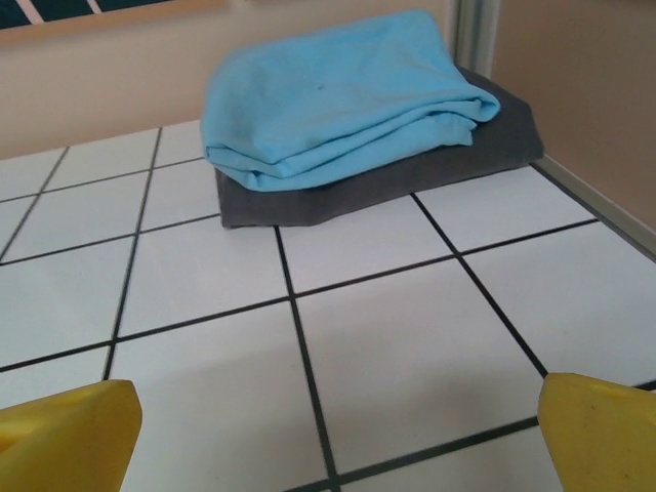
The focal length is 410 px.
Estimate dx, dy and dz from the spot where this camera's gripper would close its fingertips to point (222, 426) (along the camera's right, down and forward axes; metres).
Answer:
(-0.048, 0.042, 0.082)

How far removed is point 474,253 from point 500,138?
100 millimetres

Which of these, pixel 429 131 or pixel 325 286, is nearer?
pixel 325 286

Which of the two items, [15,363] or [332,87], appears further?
[332,87]

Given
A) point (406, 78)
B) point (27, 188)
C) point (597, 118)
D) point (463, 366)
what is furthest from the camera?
point (27, 188)

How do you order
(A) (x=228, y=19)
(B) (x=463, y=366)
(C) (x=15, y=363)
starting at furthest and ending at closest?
(A) (x=228, y=19), (C) (x=15, y=363), (B) (x=463, y=366)

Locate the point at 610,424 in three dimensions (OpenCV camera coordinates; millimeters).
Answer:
(50, 31, 70)

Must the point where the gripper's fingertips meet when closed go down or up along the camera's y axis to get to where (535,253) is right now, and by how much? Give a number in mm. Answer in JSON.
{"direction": "up", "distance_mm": 32}

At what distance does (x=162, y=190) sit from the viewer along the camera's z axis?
33.8 cm

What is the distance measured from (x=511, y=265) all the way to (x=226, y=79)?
0.725 feet

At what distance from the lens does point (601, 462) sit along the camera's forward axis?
0.239 ft

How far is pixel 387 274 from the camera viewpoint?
0.765ft

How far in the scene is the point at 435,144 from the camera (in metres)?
0.260

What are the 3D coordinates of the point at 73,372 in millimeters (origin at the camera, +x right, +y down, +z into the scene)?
(-131, 63, 206)

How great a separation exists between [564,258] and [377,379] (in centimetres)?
13.0

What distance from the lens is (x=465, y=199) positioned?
27.9cm

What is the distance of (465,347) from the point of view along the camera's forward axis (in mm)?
191

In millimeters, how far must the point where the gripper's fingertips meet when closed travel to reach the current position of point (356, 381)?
95

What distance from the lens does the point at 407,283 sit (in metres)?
0.226

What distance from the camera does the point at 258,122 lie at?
0.272 m

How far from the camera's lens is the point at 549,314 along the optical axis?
7.84 inches

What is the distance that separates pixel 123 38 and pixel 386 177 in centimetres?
31.8

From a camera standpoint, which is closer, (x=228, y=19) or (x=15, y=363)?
(x=15, y=363)

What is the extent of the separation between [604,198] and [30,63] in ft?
1.769

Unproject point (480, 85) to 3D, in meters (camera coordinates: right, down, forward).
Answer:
(0.118, -0.127, 0.311)

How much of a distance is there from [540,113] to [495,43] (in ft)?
0.352

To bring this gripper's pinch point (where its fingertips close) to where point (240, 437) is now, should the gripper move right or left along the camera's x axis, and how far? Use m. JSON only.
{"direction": "left", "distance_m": 0.039}
